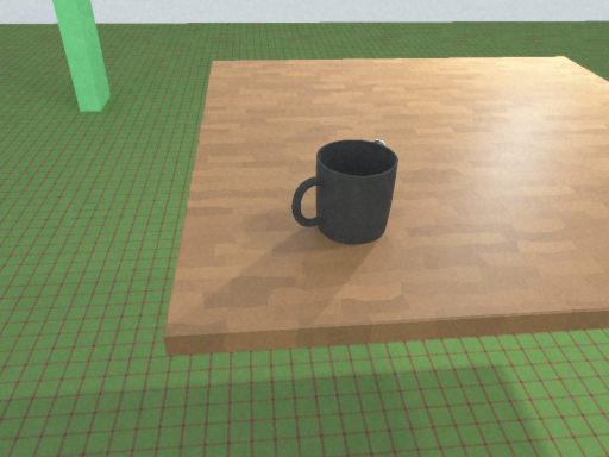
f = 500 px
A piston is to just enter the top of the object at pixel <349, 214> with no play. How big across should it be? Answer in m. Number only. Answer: 0.087
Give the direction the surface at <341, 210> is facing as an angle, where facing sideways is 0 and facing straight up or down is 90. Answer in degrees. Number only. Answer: 2
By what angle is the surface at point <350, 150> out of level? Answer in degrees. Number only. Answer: 90
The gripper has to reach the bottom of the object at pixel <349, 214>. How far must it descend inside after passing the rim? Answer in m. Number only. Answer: 0.088
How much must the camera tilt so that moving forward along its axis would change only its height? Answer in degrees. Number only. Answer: 55
